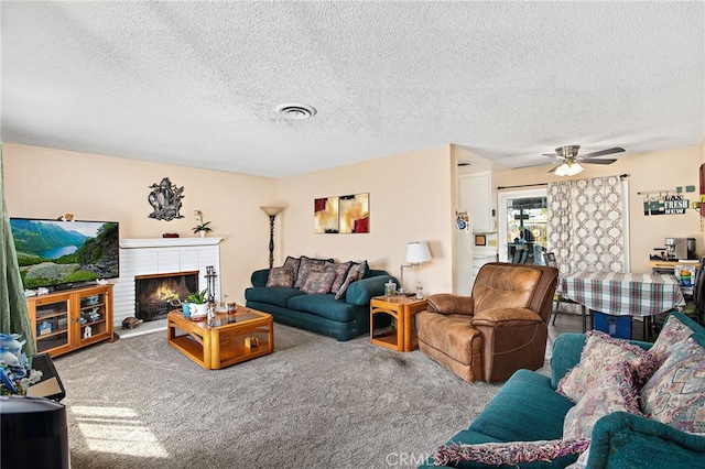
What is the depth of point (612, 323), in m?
3.53
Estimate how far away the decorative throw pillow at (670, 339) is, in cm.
134.5
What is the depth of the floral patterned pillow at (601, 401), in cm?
116.7
